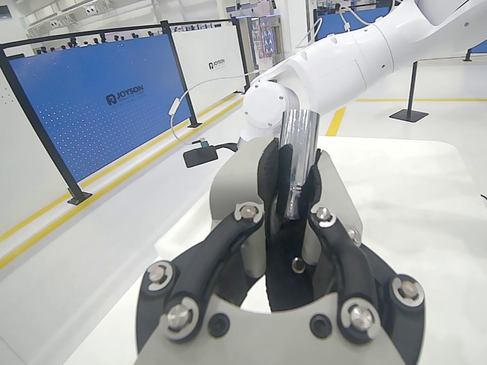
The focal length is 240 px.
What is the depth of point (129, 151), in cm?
226.7
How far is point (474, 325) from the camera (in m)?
0.28
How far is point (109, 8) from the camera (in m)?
5.26
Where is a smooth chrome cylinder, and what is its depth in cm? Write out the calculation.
Pixel: (299, 133)
Opposite edges: (291, 219), (301, 109)
Size in the image = √((301 − 291)² + (219 − 109)²) = 110 px
True size ≈ 5.5 cm
Distance = focal length × true size / size in the image = 240 × 5.5 / 110 = 12.0 cm
